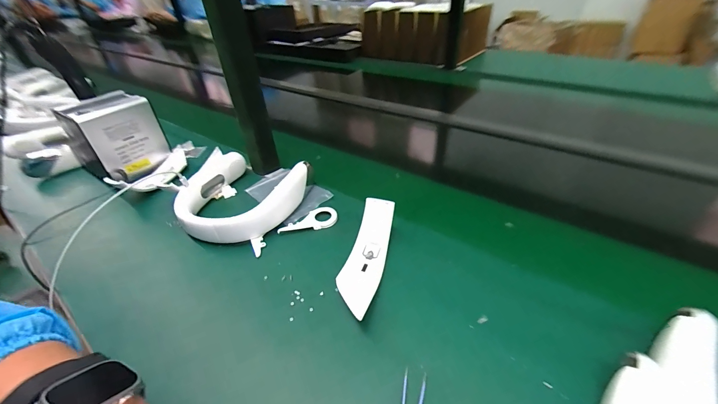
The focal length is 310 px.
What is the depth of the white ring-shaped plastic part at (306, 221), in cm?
49.5
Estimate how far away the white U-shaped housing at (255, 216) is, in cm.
52.5
